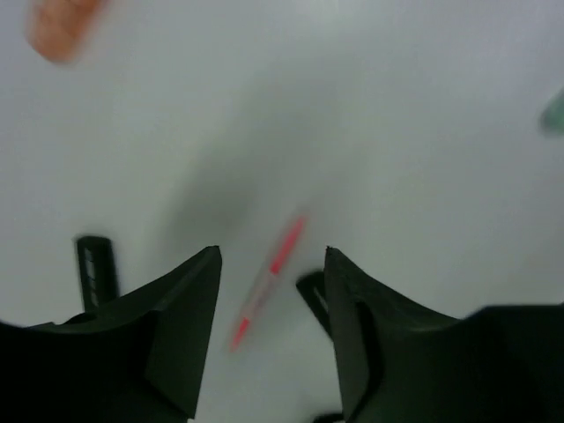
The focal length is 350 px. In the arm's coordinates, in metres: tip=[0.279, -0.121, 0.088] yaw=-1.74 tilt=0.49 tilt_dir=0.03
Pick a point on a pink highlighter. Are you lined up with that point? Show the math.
Pink highlighter: at (267, 281)
Where the gripper would land: (287, 193)
Offset right in the image ≈ -0.016 m
Offset up in the image ≈ -0.071 m
Image right, in the arm's axes = (cos(yaw), sin(yaw)) = (cos(-1.74), sin(-1.74)) = (-0.168, -0.986)
Image up, in the arm's axes = (-sin(yaw), cos(yaw)) = (0.986, -0.168)
Move = offset right × image right + offset up × image up = -0.016 × (-0.168, -0.986) + (-0.071) × (0.986, -0.168) = (-0.067, 0.028) m
Target = tip + move = (0.279, -0.121) + (-0.067, 0.028) = (0.212, -0.093) m
Length of the move = √((-0.067)² + 0.028²) = 0.073 m
Lined up (within 0.02 m)? 0.073 ≥ 0.02, so no
